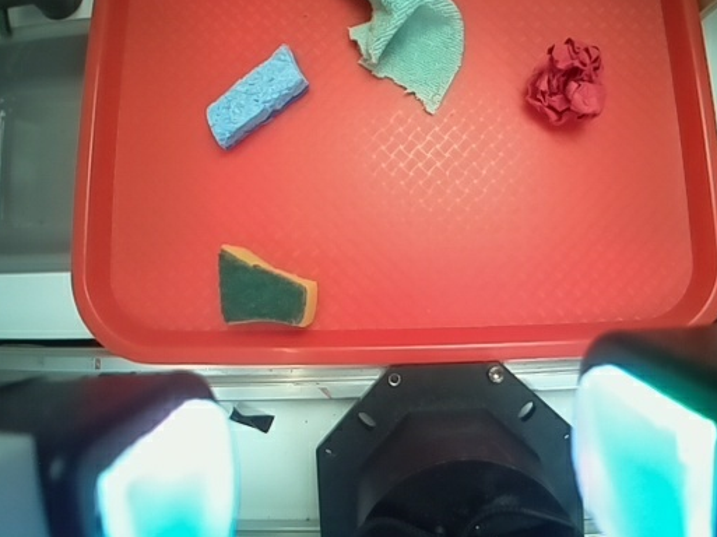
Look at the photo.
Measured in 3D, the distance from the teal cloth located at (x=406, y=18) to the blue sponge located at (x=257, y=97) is 101 mm.
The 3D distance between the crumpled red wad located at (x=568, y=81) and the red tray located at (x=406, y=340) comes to 179 mm.
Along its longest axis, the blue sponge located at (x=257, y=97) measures 65 mm.
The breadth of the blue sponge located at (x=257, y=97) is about 28 mm.
